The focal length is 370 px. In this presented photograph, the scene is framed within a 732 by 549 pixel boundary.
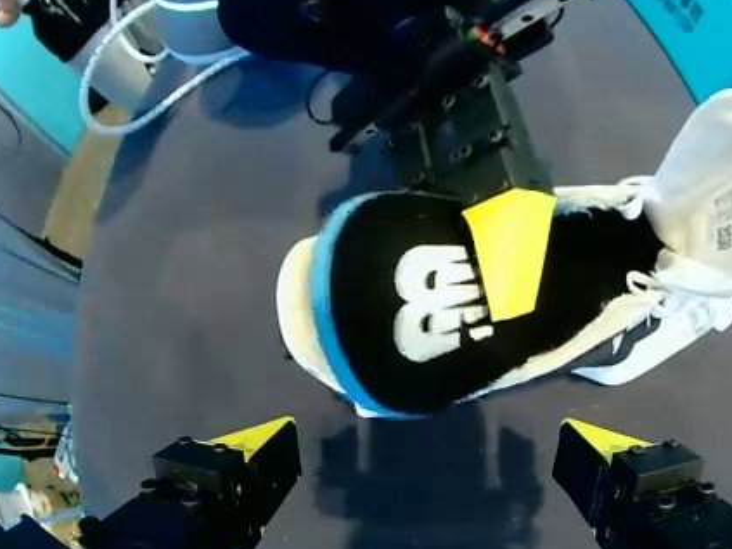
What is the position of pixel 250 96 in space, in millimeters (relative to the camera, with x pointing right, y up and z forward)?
(-119, 172, 314)

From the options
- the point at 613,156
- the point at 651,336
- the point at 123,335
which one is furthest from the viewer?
the point at 123,335

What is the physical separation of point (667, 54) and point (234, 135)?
0.48 metres

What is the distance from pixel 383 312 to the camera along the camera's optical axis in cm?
8.7

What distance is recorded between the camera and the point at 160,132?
0.33m

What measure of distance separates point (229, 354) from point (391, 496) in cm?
14.0

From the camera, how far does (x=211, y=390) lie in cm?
22.9

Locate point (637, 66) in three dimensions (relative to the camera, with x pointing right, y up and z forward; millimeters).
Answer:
(273, 231, 259)

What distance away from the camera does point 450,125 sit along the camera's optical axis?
0.12 metres

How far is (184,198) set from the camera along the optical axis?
0.940 ft

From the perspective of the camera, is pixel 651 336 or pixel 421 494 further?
pixel 421 494

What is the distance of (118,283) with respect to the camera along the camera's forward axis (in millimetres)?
275

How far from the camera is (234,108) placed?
1.024 ft

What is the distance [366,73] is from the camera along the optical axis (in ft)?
0.45

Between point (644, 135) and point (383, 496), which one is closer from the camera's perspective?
point (383, 496)

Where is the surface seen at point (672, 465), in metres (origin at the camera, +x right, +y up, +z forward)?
(0.062, -0.040, 0.048)

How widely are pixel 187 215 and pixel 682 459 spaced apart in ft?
1.08

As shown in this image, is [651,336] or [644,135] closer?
[651,336]

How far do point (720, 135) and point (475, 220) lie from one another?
0.10 metres

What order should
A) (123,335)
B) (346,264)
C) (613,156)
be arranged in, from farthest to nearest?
(123,335) > (613,156) > (346,264)

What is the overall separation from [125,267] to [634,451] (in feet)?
1.18

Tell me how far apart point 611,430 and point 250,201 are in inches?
11.88

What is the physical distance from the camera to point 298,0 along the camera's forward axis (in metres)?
0.10
